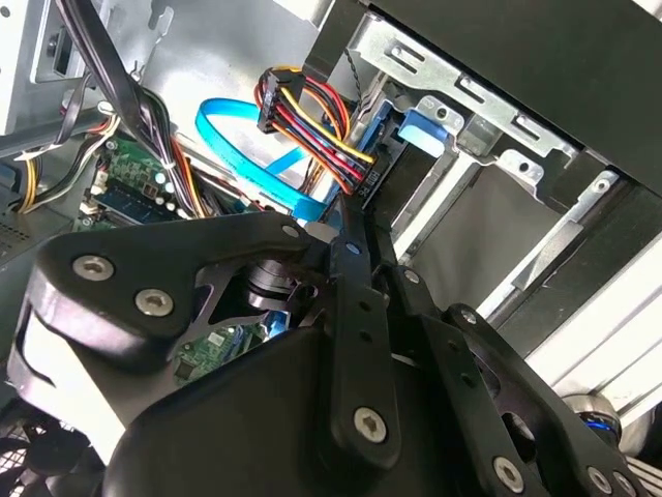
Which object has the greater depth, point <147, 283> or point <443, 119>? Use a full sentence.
Ranking point <147, 283> and point <443, 119> by depth, the farther comes out as point <443, 119>.
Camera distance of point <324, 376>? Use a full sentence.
The z-distance from the camera to point <324, 376> is 7.3cm.
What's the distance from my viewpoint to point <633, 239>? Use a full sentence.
Looking through the camera, point <633, 239> is about 13.8cm away.
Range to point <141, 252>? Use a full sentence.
The camera sees point <141, 252> at a depth of 7.8cm.
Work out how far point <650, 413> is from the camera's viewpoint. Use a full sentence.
In camera coordinates, point <650, 413> has a depth of 64.8cm.
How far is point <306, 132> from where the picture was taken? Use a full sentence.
From the viewpoint of this photo, point <306, 132> is 15.2cm away.
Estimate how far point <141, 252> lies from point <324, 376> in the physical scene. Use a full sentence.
The direct distance between point <324, 376> and point <141, 252> works out to 4.2cm.
